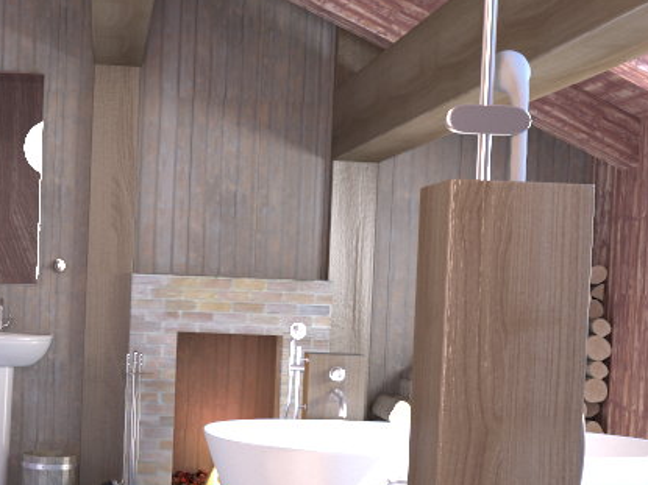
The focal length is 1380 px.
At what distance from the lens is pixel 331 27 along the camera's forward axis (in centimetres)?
803

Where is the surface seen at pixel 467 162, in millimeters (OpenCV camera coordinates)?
(811, -451, 8142)

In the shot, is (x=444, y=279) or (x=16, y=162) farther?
(x=16, y=162)

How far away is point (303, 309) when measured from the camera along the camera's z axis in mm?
7763

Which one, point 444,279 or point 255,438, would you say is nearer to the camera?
point 444,279

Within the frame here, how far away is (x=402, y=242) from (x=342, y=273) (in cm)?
41

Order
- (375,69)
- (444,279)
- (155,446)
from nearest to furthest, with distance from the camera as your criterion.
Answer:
(444,279) → (375,69) → (155,446)

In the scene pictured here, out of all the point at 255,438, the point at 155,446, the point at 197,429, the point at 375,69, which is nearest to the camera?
the point at 255,438

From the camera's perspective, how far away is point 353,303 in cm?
792

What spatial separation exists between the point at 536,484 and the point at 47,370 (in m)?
5.57

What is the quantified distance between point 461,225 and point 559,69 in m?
2.09

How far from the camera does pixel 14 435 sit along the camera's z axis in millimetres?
7692

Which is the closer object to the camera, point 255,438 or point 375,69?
point 255,438

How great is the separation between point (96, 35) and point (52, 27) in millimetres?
1087

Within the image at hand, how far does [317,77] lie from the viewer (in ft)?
26.3

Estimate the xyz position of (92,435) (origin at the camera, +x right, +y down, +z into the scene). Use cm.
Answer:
(-130, 109, 767)

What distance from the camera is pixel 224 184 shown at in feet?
26.0

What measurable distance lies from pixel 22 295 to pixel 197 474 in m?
1.79

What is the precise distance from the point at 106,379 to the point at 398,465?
9.38 ft

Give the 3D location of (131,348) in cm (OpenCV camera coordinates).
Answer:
(-106, 59, 760)

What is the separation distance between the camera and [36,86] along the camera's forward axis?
7.73 metres

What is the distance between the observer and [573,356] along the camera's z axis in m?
2.53

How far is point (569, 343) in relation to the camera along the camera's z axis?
2.53m
